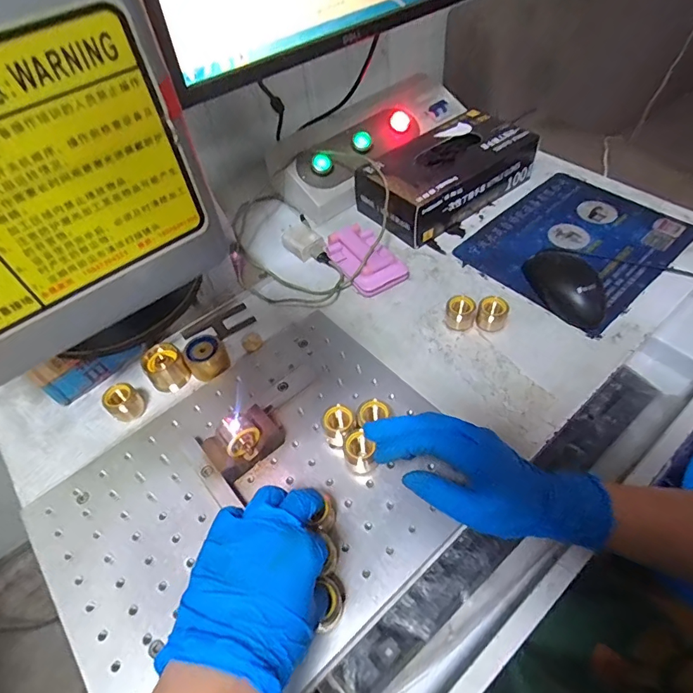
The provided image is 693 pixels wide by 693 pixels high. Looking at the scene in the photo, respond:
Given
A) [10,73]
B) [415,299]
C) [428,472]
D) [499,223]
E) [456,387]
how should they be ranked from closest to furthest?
1. [10,73]
2. [428,472]
3. [456,387]
4. [415,299]
5. [499,223]

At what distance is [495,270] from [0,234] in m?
0.509

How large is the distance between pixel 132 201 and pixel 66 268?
0.029m

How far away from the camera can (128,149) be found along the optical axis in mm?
130

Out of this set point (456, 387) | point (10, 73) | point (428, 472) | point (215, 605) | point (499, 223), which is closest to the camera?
point (10, 73)

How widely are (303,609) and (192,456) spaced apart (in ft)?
0.660

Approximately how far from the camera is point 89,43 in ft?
0.364

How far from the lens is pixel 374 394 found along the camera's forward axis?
17.62 inches

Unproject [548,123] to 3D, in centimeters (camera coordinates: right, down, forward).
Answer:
(42.9, -47.5, 96.3)

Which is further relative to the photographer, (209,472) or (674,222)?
(674,222)

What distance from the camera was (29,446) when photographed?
44.7 centimetres

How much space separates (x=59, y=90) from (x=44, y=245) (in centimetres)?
4.2

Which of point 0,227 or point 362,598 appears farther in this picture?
point 362,598

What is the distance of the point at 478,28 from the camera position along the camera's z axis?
0.864 m

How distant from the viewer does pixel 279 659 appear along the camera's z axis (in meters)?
0.224

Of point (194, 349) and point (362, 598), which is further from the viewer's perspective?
point (194, 349)

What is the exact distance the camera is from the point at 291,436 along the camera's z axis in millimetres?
426

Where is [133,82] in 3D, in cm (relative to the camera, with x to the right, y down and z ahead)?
(-5.7, -7.1, 12.1)

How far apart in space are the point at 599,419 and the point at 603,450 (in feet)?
0.113

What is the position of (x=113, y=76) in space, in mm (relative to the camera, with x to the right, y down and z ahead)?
(-61, -70, 118)

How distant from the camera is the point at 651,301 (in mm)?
494

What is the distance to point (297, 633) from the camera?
0.238 meters
